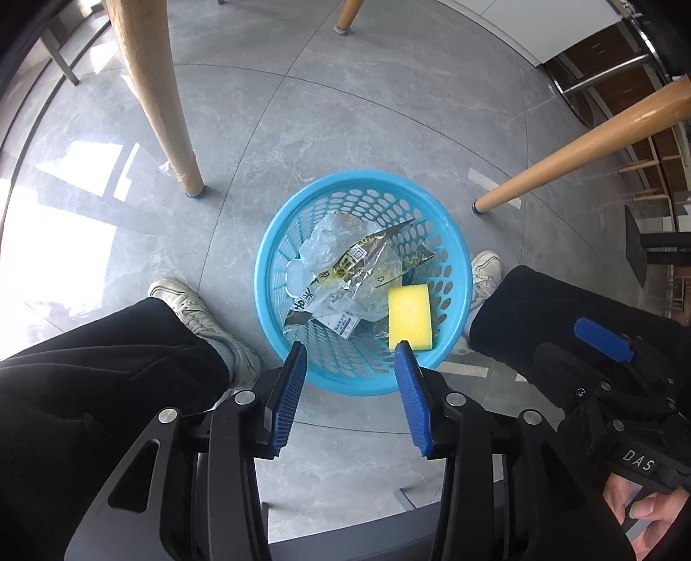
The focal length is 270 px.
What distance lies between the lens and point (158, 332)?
26.7cm

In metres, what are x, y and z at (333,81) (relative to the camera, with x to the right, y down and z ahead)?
(-0.041, -0.512, 0.523)

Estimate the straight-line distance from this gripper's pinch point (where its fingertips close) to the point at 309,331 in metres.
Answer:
0.314

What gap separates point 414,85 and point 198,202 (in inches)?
25.27

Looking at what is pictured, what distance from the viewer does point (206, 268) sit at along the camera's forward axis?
48.1cm

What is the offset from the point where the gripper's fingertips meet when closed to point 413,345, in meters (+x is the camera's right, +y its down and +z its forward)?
(0.083, 0.044, 0.203)

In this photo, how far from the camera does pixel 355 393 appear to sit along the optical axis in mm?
297

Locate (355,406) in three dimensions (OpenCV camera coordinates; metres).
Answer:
(0.014, 0.279, 0.565)

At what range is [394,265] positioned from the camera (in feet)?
1.196

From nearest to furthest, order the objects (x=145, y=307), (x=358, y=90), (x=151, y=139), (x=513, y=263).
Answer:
1. (x=145, y=307)
2. (x=151, y=139)
3. (x=358, y=90)
4. (x=513, y=263)

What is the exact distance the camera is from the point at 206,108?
1.494 feet

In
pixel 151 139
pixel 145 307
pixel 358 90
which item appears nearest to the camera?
pixel 145 307

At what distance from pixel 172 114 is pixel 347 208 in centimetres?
28.0

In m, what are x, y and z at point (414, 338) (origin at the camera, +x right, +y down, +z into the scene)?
(0.084, 0.070, 0.333)

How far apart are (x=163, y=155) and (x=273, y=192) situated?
0.293m

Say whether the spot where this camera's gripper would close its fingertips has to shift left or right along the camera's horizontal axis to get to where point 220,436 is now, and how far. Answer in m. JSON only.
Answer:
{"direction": "left", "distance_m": 0.036}

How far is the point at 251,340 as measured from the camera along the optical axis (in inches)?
20.00

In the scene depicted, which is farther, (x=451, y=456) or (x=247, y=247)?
(x=247, y=247)

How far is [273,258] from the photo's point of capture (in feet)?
0.929

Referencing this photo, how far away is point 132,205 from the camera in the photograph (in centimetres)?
42.8

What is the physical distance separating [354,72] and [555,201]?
80.4 centimetres

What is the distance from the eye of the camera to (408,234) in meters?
0.396

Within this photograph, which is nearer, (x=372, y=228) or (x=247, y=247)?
(x=372, y=228)

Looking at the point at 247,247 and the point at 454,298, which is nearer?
the point at 454,298

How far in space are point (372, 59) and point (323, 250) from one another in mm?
637

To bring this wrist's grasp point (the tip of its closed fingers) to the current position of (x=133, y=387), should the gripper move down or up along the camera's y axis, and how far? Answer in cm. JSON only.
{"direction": "down", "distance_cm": 4.9}

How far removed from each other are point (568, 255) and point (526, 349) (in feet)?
2.347
